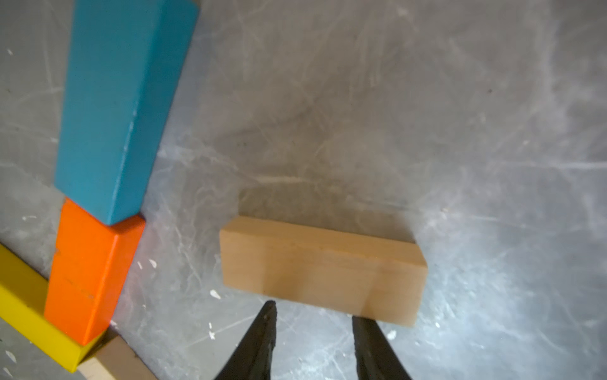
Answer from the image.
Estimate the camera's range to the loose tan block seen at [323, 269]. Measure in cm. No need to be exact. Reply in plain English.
Seen from the camera, the loose tan block seen at [323, 269] lies at a depth of 7 centimetres.
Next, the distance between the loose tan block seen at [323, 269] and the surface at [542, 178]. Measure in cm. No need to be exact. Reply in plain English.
The real-world distance between the loose tan block seen at [323, 269] and the surface at [542, 178] is approximately 8 centimetres.
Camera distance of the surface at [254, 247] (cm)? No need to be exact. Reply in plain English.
The camera sees the surface at [254, 247] at a depth of 8 centimetres.
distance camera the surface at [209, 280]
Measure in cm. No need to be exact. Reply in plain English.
The surface at [209, 280] has a depth from the camera of 11 centimetres.
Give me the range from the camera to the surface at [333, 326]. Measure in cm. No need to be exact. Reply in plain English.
The depth of the surface at [333, 326] is 10 centimetres.
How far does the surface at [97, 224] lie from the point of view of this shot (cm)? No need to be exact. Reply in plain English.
Seen from the camera, the surface at [97, 224] lies at a depth of 9 centimetres.
